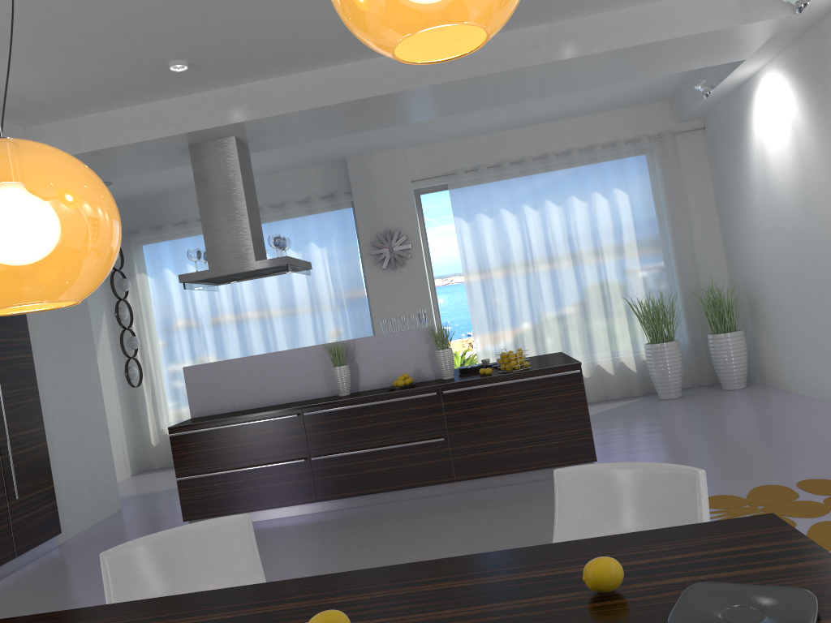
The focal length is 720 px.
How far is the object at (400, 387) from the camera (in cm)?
583.5
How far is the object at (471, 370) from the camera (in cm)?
623.0
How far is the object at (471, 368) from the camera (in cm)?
623.0
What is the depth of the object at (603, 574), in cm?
146.3
